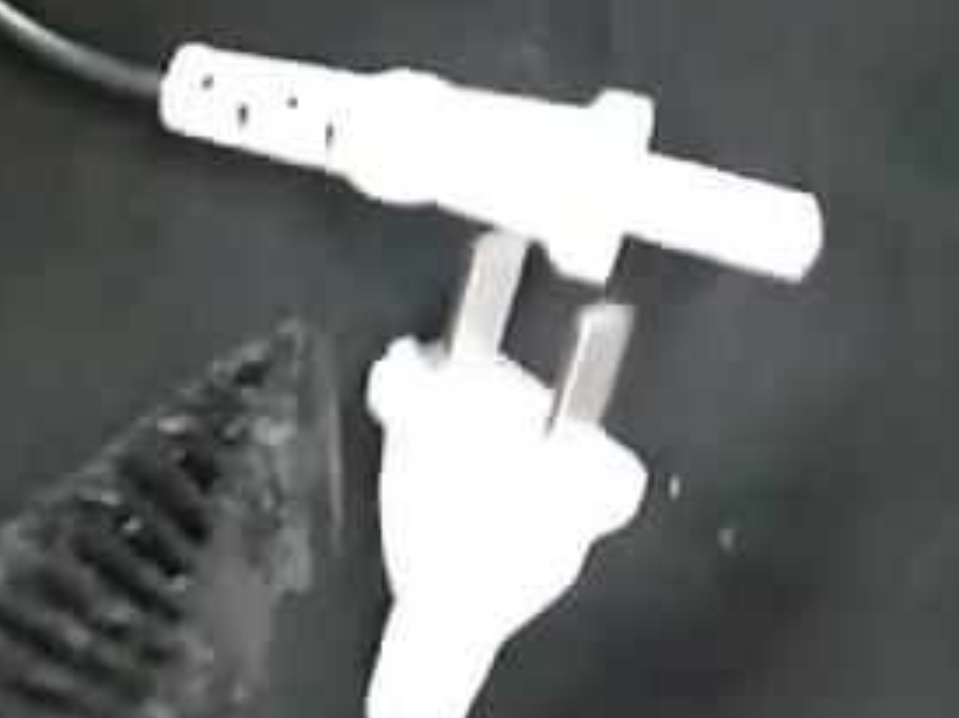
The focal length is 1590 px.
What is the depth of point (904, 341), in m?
0.15
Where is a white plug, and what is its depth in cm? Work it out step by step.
Location: (505, 481)
Endpoints: (387, 437), (573, 580)
Apparent span = √((573 - 387)² + (580 - 437)²) = 235 px
True span ≈ 2.2 cm
Depth = focal length · true span / apparent span = 1590 · 2.2 / 235 = 14.9 cm
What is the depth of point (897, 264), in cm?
15.1
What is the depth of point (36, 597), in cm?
9.4
